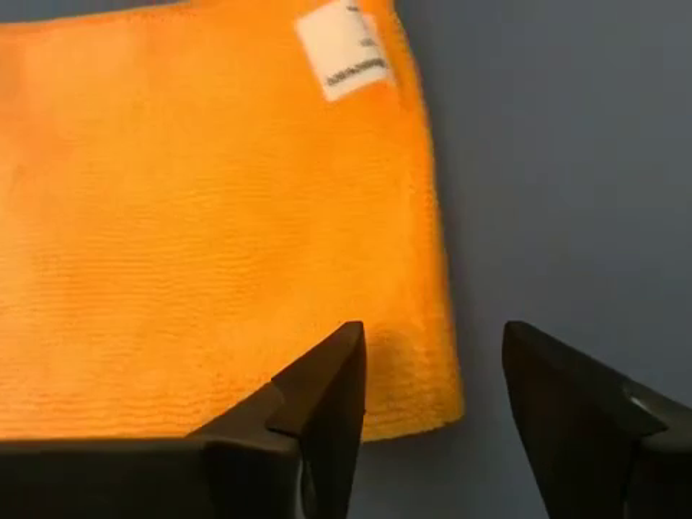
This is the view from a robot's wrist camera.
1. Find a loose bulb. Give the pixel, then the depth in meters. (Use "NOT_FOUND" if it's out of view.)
NOT_FOUND
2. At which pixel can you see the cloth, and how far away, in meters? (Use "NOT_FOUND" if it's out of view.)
(142, 216), 0.153 meters
